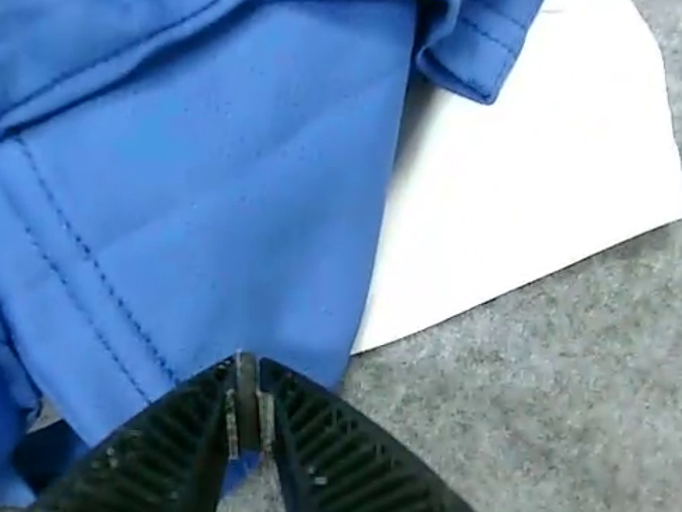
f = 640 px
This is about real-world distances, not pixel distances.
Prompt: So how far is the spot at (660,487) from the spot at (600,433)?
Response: 18 millimetres.

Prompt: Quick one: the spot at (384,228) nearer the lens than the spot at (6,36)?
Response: No.

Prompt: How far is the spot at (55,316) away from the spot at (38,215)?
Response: 17 millimetres.

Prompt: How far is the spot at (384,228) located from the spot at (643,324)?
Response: 66 millimetres.

